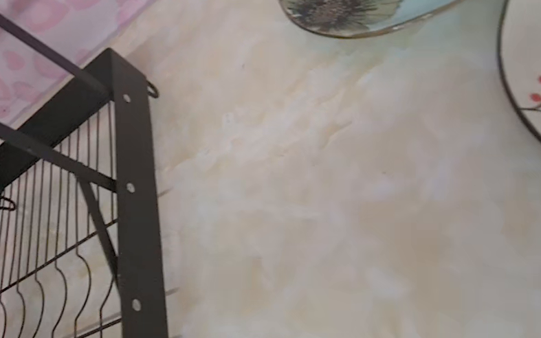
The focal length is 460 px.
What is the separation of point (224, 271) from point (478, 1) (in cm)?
23.4

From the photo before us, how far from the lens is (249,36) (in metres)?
0.44

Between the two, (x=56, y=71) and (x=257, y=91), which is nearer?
(x=257, y=91)

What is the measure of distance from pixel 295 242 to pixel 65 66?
22.9cm

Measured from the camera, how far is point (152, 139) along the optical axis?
460mm

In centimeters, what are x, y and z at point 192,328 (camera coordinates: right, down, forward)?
(-6.1, 11.7, 34.9)

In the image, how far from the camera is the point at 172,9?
52.9 cm

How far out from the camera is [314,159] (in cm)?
35.4

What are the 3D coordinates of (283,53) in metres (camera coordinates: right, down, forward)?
(0.006, -0.089, 0.412)

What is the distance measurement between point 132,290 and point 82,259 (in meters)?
0.13

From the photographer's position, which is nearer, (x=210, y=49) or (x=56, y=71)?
(x=210, y=49)

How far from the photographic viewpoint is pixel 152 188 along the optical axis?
39.2 cm

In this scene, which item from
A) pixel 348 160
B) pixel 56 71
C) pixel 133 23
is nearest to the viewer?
pixel 348 160

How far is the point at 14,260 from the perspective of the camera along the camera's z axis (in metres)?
0.49

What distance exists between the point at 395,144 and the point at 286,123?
0.285ft

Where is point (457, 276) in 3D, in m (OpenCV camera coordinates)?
(0.095, 0.055, 0.280)

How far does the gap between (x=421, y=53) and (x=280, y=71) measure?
10.8cm

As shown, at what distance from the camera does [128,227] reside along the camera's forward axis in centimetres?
34.0

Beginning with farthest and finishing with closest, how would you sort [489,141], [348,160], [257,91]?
[257,91] > [348,160] > [489,141]

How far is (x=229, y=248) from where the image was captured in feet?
1.18

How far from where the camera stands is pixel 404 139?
1.071ft

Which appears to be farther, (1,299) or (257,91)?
(1,299)

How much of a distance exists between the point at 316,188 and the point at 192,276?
0.12 m
